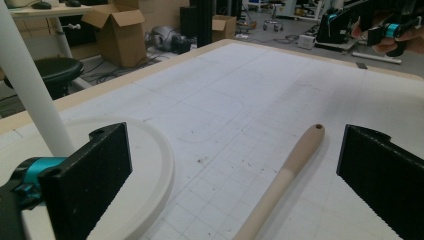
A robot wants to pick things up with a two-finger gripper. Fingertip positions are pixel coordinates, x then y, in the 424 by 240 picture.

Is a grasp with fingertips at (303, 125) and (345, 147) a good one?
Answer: No

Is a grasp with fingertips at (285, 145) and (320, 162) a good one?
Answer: Yes

